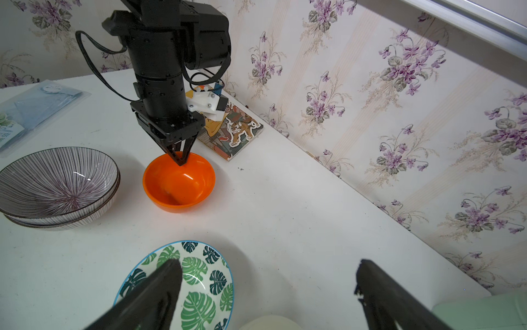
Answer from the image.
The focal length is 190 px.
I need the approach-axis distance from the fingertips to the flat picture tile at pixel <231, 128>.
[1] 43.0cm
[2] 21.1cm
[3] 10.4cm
[1]
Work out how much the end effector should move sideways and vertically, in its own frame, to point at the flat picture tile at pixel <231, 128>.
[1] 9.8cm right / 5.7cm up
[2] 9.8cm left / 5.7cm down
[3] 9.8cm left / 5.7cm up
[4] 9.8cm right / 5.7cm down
[2]
